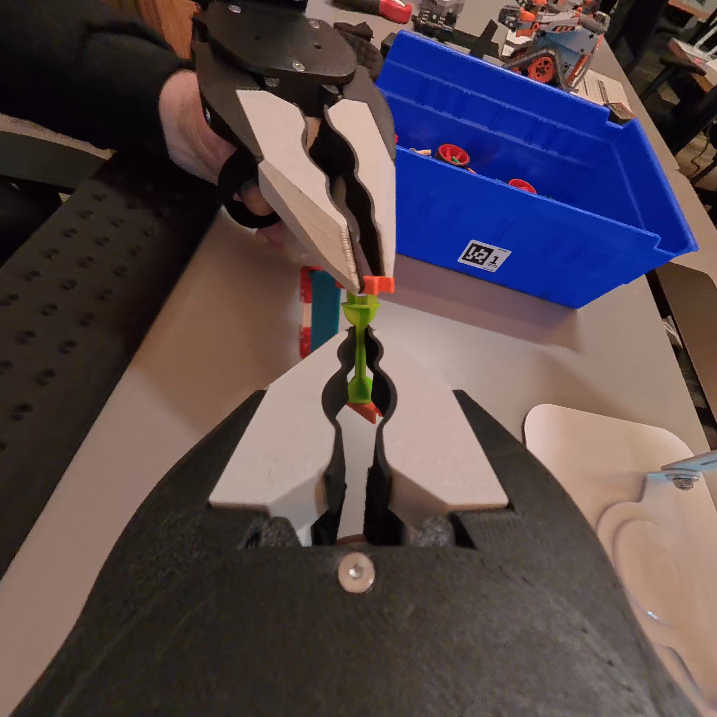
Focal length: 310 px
Input: Find the distance between the point at (504, 219) and the table at (490, 370). Give it in inches. Just the number.
Output: 5.0
Input: Depth-wise, the green rod at (360, 362) or the table at (490, 370): which comes first?
Output: green rod
Input: I want to know how far the green rod at (360, 362) is from the point at (378, 8). Give it in inches. Just the number.
Output: 32.1
Input: How far would I have to move to get from the point at (399, 191) to the point at (603, 490) in a straight line, in inches? Just the number.
Output: 11.4
Input: Between the point at (603, 490) and the point at (378, 8), which is nearer the lens?
Output: point at (603, 490)
